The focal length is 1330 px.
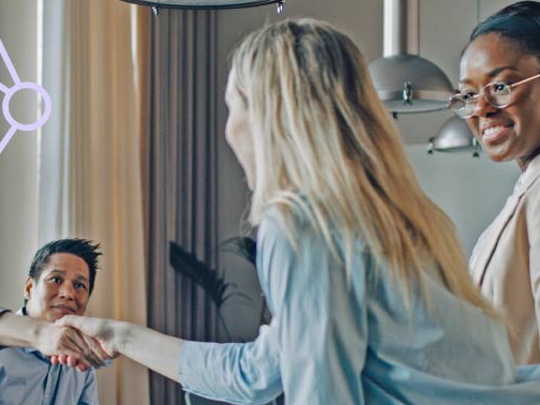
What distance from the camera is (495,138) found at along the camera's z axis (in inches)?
89.1

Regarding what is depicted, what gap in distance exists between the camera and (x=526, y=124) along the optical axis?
222 centimetres

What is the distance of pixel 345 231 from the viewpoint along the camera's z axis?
1663mm

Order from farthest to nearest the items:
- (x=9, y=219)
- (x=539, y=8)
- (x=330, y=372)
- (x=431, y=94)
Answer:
(x=9, y=219) > (x=431, y=94) > (x=539, y=8) > (x=330, y=372)

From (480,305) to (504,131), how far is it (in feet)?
1.86

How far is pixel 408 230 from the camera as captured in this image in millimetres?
1717

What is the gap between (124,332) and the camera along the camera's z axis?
2.19 m

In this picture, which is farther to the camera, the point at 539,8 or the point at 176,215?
the point at 176,215

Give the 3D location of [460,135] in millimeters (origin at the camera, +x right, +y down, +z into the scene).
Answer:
(795, -281, 5642)

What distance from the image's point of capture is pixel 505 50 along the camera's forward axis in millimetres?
2217

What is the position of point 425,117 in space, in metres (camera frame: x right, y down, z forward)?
(0.87, -0.48, 7.50)

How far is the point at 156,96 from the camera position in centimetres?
671

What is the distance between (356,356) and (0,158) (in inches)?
159

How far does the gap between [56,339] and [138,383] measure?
163 inches

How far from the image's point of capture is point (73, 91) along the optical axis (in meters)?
5.76

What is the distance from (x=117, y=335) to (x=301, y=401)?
0.61 meters

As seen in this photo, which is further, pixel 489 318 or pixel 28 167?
pixel 28 167

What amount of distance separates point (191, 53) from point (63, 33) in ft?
5.21

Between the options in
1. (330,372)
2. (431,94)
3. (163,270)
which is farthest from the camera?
(163,270)

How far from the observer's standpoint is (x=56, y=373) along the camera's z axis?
12.6ft

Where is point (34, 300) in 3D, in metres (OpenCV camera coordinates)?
(-0.70, 0.29, 3.92)

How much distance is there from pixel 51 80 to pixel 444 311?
4.22 m
